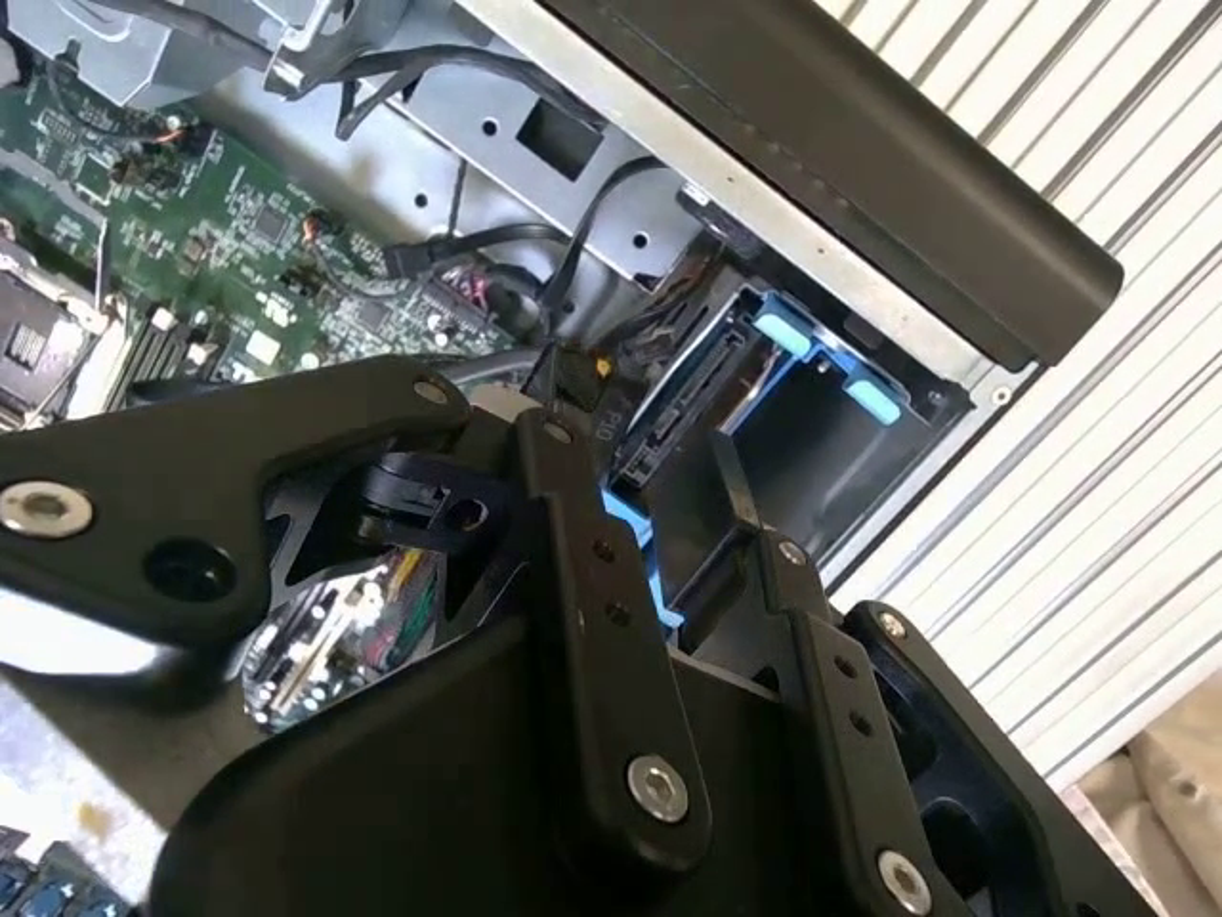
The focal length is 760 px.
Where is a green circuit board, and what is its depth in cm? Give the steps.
Position in the image: (205, 214)
Edges: (188, 325), (284, 173)
Size in the image = √((284 - 188)² + (325 - 173)²) = 180 px
Actual size ≈ 8.5 cm
Depth = focal length × actual size / size in the image = 760 × 8.5 / 180 = 35.9 cm
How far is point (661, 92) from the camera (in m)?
0.175
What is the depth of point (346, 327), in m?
0.351
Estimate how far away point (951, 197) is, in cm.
17.8
